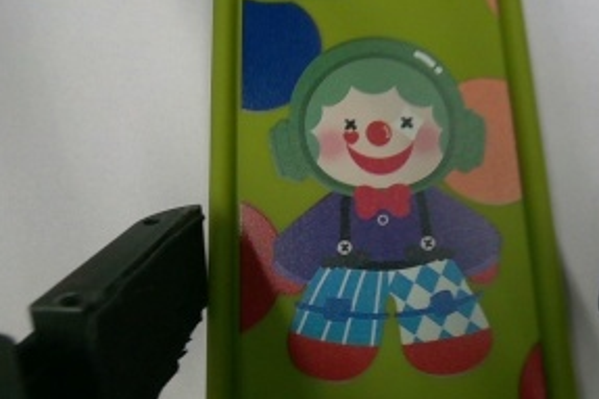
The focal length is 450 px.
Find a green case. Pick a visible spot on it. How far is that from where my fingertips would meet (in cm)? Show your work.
Where the fingertips would meet: pixel (394, 226), depth ≈ 11.2 cm
Green case: pixel (387, 322), depth ≈ 9.3 cm
Forward = object depth − fingertip depth = 9.3 − 11.2 = -1.9 cm
Right of the fingertips ≈ -0.3 cm
Down from the fingertips ≈ 1.8 cm
Distance = √(forward² + right² + down²) = √((-1.9)² + (-0.3)² + 1.8²) = 2.6 cm
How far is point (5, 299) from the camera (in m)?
0.10
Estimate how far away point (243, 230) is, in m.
0.10
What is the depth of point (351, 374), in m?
0.09
